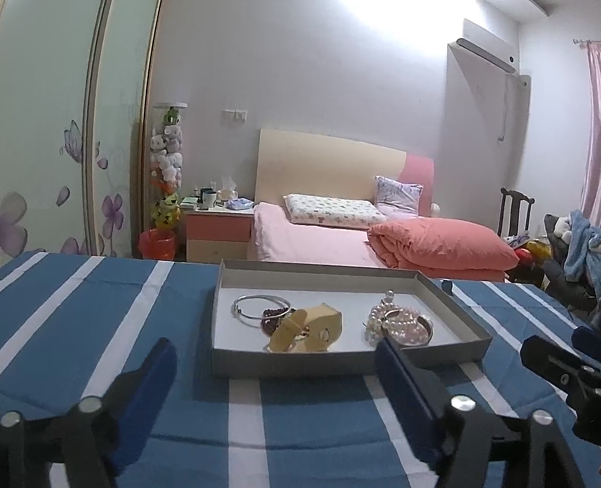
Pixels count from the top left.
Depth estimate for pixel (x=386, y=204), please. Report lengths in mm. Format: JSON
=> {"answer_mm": 2303}
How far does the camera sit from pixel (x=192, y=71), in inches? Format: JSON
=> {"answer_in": 75.5}
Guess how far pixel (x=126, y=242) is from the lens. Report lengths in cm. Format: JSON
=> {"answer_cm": 187.7}
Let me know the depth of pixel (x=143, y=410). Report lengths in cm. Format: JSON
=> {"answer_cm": 6.7}
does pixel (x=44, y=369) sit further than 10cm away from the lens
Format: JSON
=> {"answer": true}
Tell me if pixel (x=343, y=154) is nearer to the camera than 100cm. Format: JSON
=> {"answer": false}
